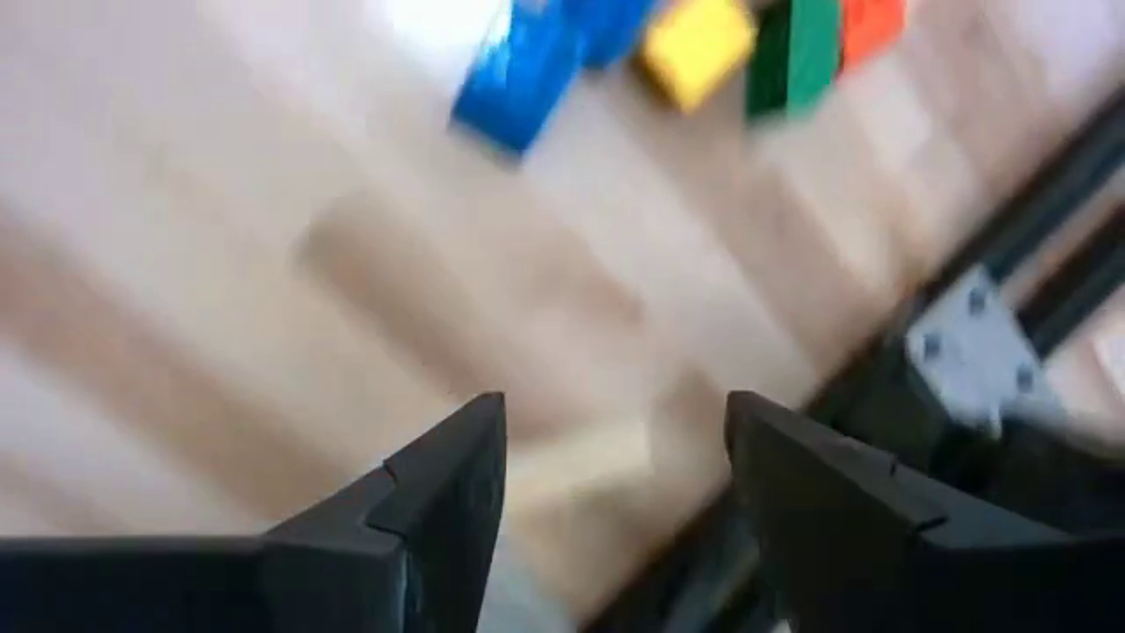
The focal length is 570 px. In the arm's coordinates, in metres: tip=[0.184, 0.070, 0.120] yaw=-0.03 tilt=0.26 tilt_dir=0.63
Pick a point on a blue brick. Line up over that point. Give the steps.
Blue brick: at (524, 69)
Where the gripper would land: (532, 299)
Gap right in the image ≈ -0.006 m
Gap up in the image ≈ 0.087 m
Image right, in the arm's axes = (cos(yaw), sin(yaw)) = (cos(-0.03), sin(-0.03)) = (1.000, -0.030)
Image up, in the arm's axes = (-sin(yaw), cos(yaw)) = (0.030, 1.000)
Move = gap right × image right + gap up × image up = -0.006 × (1.000, -0.030) + 0.087 × (0.030, 1.000) = (-0.003, 0.087) m
New position = tip + move = (0.184, 0.070) + (-0.003, 0.087) = (0.181, 0.157) m
Distance to move = √((-0.003)² + 0.087²) = 0.087 m
Lined up already (within 0.02 m)? 0.087 ≥ 0.02, so no
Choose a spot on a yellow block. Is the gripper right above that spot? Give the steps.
Yellow block: at (700, 37)
Where the gripper would land: (532, 299)
Gap right in the image ≈ 0.061 m
Gap up in the image ≈ 0.101 m
Image right, in the arm's axes = (cos(yaw), sin(yaw)) = (cos(-0.03), sin(-0.03)) = (1.000, -0.030)
Image up, in the arm's axes = (-sin(yaw), cos(yaw)) = (0.030, 1.000)
Move = gap right × image right + gap up × image up = 0.061 × (1.000, -0.030) + 0.101 × (0.030, 1.000) = (0.064, 0.099) m
New position = tip + move = (0.184, 0.070) + (0.064, 0.099) = (0.248, 0.169) m
Distance to move = √(0.064² + 0.099²) = 0.118 m
Lined up (within 0.02 m)? 0.118 ≥ 0.02, so no
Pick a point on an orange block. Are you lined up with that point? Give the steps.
Orange block: at (865, 36)
Where the gripper would land: (532, 299)
Gap right in the image ≈ 0.135 m
Gap up in the image ≈ 0.108 m
Image right, in the arm's axes = (cos(yaw), sin(yaw)) = (cos(-0.03), sin(-0.03)) = (1.000, -0.030)
Image up, in the arm's axes = (-sin(yaw), cos(yaw)) = (0.030, 1.000)
Move = gap right × image right + gap up × image up = 0.135 × (1.000, -0.030) + 0.108 × (0.030, 1.000) = (0.138, 0.104) m
New position = tip + move = (0.184, 0.070) + (0.138, 0.104) = (0.322, 0.174) m
Distance to move = √(0.138² + 0.104²) = 0.173 m
Lined up (within 0.02 m)? 0.173 ≥ 0.02, so no
